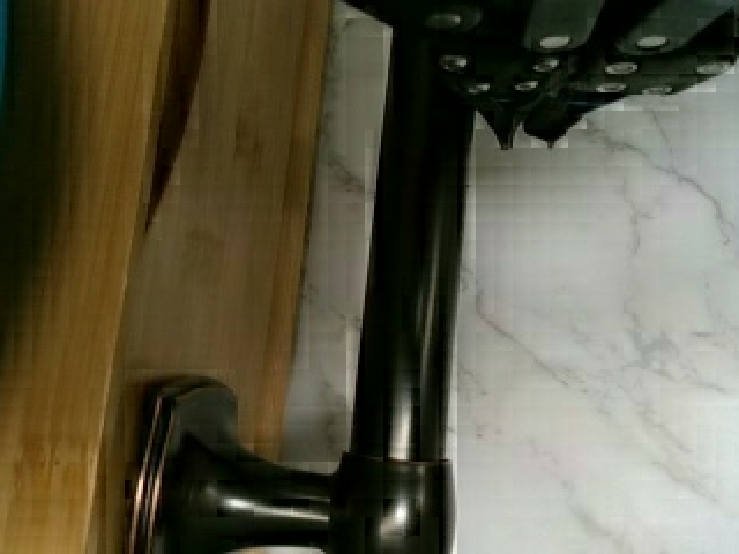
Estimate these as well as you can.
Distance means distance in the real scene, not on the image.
| Distance (point (47, 319), point (356, 271)) | 12.8 cm |
| straight-line distance point (47, 95) to point (661, 488) | 19.9 cm |
| Euclidean point (608, 264)–point (15, 95) | 17.7 cm |
| camera range to point (654, 102) | 23.6 cm |
| point (356, 271) observed depth | 24.2 cm |
